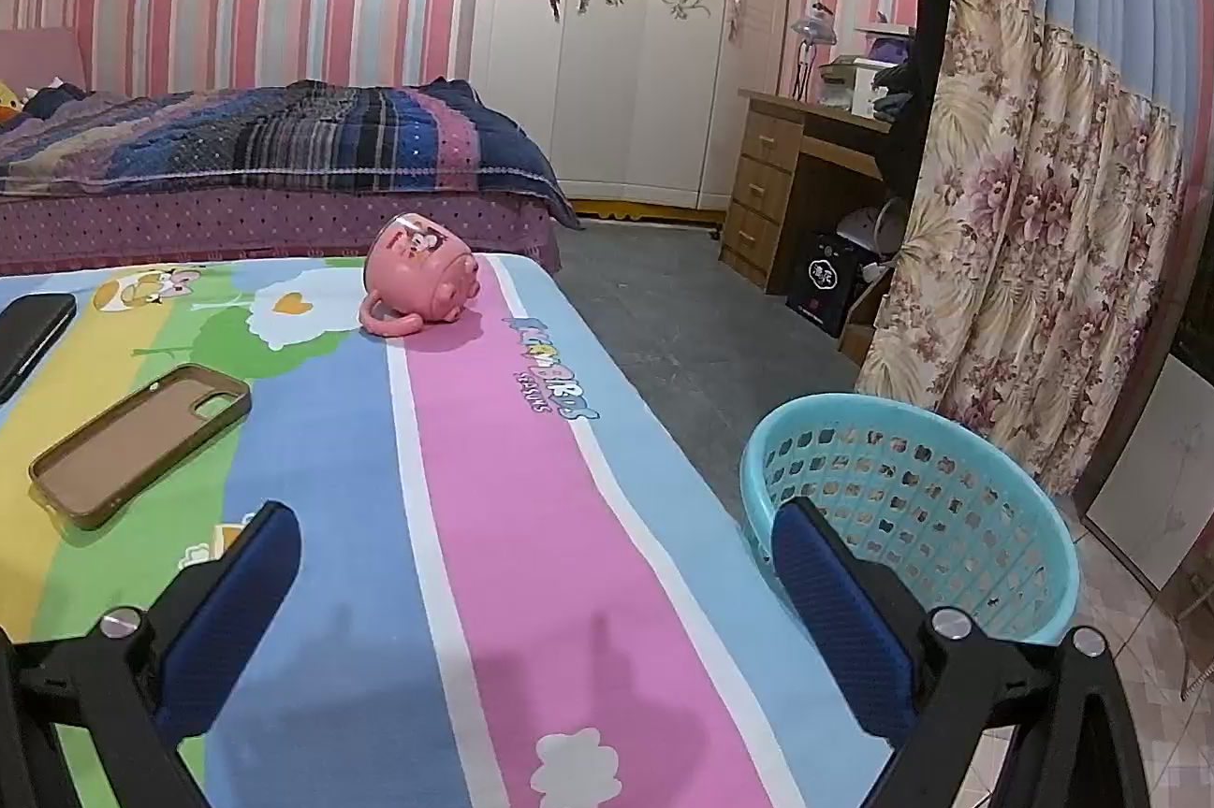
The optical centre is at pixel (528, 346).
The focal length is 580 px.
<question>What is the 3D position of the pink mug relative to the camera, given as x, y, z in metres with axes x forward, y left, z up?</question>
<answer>(0.426, 0.083, 0.047)</answer>
